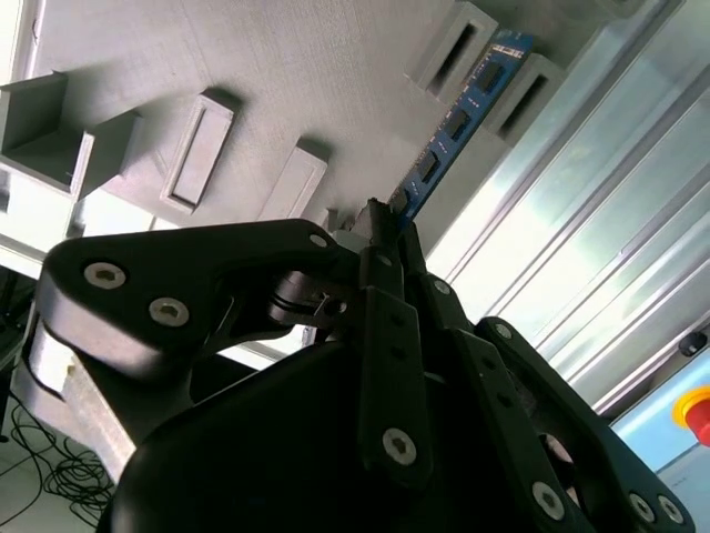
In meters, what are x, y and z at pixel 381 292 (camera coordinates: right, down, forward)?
(0.006, 0.007, 0.103)

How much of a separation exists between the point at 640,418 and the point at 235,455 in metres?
0.296

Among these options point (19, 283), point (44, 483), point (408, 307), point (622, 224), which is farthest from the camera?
point (44, 483)

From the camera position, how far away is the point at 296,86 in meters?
0.197

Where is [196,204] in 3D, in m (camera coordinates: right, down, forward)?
(-0.078, -0.029, 0.219)

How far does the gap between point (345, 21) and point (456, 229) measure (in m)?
0.116

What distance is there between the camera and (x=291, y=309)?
112 millimetres

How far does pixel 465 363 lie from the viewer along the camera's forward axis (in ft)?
0.307

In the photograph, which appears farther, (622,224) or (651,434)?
(651,434)

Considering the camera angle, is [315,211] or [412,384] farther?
[315,211]

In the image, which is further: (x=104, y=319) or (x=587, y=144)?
(x=587, y=144)

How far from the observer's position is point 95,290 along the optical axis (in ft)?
0.234

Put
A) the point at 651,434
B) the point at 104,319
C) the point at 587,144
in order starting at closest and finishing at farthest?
the point at 104,319, the point at 587,144, the point at 651,434

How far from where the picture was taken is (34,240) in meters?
0.246

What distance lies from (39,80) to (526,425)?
0.220m

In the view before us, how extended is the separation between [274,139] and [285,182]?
2.1cm

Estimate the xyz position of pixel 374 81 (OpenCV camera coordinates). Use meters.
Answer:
(0.009, -0.081, 0.196)

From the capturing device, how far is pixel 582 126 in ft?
0.693

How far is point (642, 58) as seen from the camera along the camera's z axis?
196 millimetres

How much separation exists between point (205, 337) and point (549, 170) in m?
0.203

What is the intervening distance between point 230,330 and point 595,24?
7.70 inches

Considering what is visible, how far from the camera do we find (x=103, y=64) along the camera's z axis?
193 mm

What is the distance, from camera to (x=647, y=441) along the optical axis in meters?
0.279
